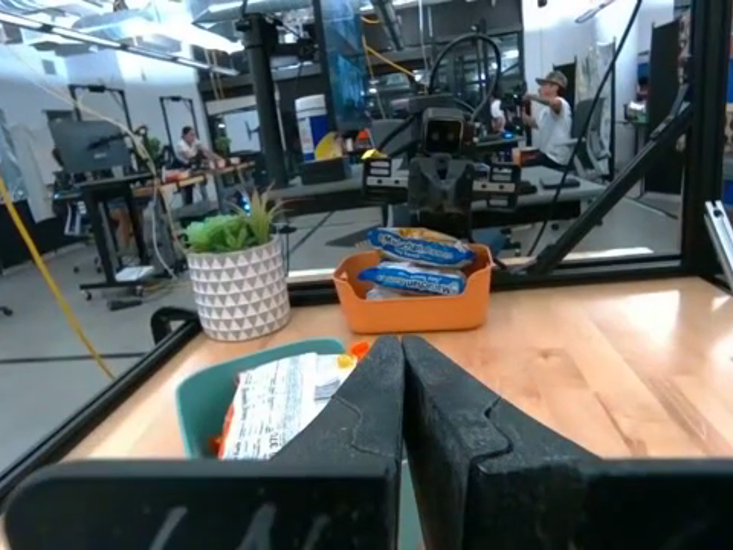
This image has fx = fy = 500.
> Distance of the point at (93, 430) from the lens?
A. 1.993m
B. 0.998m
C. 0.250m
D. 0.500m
D.
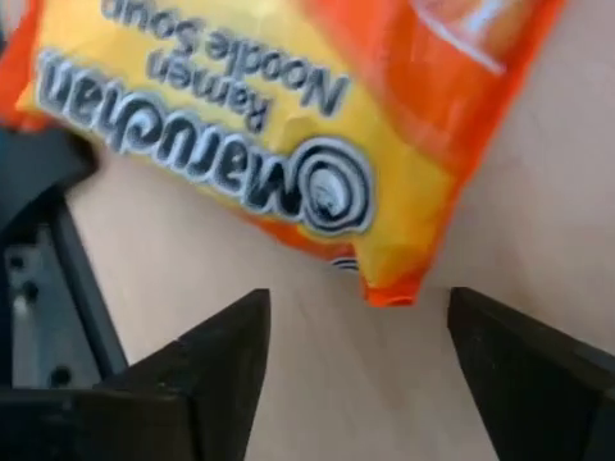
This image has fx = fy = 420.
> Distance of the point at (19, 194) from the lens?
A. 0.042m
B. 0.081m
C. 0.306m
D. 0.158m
D.
